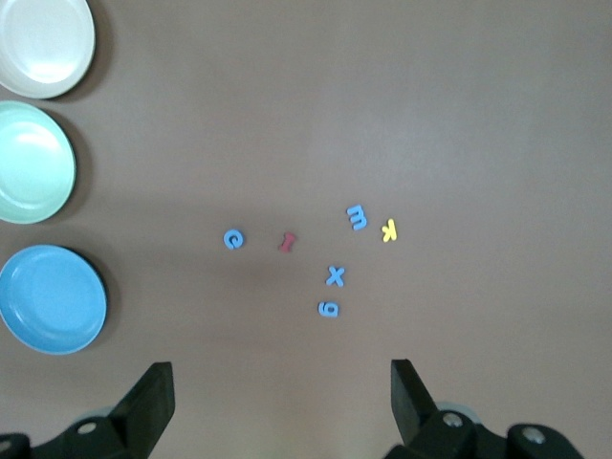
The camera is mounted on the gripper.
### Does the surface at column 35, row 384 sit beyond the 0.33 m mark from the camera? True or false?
true

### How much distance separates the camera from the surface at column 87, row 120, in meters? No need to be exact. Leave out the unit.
0.61

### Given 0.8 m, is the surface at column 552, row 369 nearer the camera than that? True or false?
true

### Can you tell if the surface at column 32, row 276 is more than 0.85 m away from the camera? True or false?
false

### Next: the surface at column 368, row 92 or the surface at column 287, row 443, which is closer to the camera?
surface at column 368, row 92

